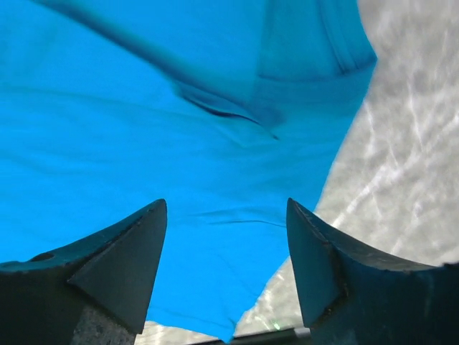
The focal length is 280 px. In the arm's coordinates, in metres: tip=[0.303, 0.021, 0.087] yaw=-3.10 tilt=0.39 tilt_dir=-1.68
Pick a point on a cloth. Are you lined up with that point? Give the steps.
Cloth: pixel (143, 144)
Going straight down, the gripper lands at: (223, 147)
Offset right in the image ≈ -0.060 m
Offset up in the image ≈ 0.004 m
Image right, in the arm's axes = (cos(yaw), sin(yaw)) = (cos(-3.10), sin(-3.10)) = (-0.999, -0.042)
Image up, in the arm's axes = (-sin(yaw), cos(yaw)) = (0.042, -0.999)
Move = offset right · image right + offset up · image up = -0.060 · (-0.999, -0.042) + 0.004 · (0.042, -0.999) = (0.060, -0.001) m
New position = tip + move = (0.303, 0.021) + (0.060, -0.001) = (0.363, 0.020) m
Distance to move = √(0.060² + (-0.001)²) = 0.060 m
Lined up (within 0.02 m)? 0.060 ≥ 0.02, so no
